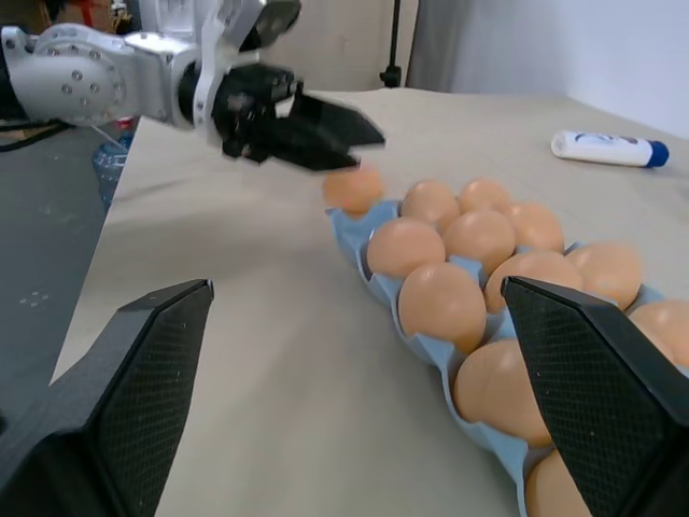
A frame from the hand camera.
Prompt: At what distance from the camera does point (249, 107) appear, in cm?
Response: 26.0 centimeters

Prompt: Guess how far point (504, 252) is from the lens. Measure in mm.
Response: 247 millimeters

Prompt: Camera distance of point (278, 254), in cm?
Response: 29.3 centimeters

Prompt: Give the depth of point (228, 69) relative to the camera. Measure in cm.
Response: 26.0 centimeters

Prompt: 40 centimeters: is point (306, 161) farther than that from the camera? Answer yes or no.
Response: No

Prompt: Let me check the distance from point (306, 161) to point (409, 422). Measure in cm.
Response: 16.8 centimeters

